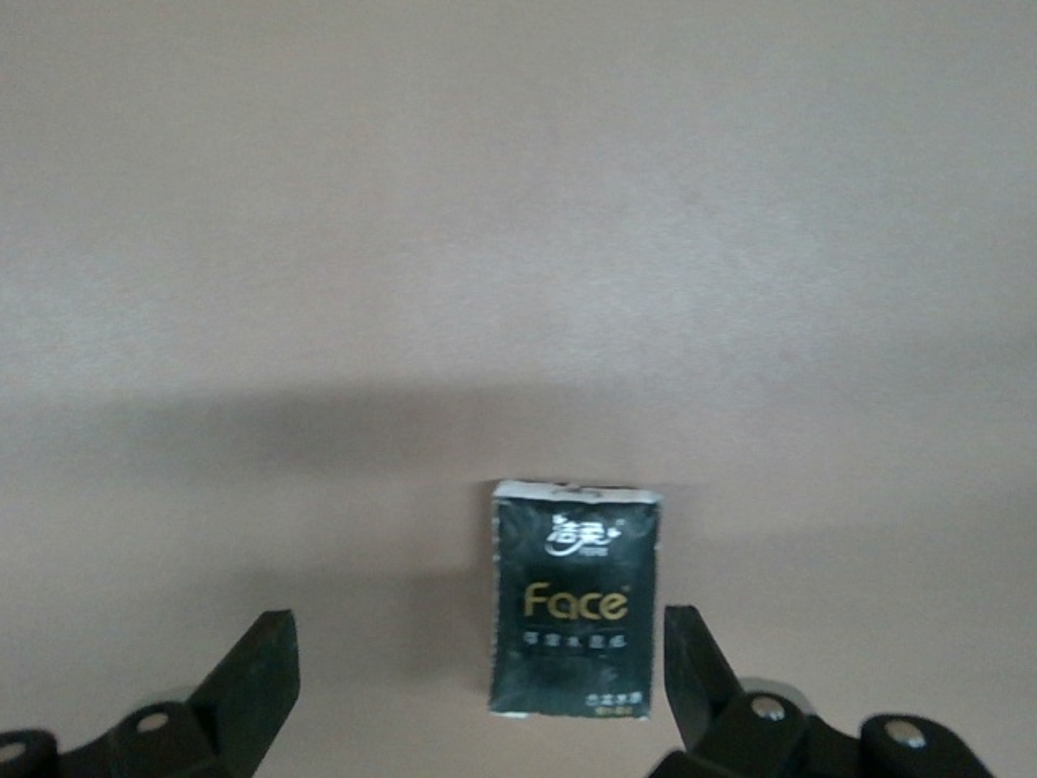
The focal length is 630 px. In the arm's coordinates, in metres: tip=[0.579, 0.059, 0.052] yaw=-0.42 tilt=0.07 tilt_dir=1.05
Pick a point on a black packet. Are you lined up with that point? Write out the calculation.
Black packet: at (574, 547)
Going straight down, the gripper lands at: (488, 555)
Error right in the picture ~ 0.027 m
Error up in the picture ~ 0.010 m
Picture right, in the arm's axes = (cos(yaw), sin(yaw)) = (cos(-0.42), sin(-0.42)) = (0.913, -0.408)
Picture up, in the arm's axes = (-sin(yaw), cos(yaw)) = (0.408, 0.913)
Move = error right * picture right + error up * picture up = 0.027 * (0.913, -0.408) + 0.010 * (0.408, 0.913) = (0.029, -0.002) m
Goal = tip + move = (0.579, 0.059) + (0.029, -0.002) = (0.608, 0.057) m
Distance to move = sqrt(0.029**2 + (-0.002)**2) = 0.029 m
Lined up (within 0.02 m)? 0.029 >= 0.02, so no
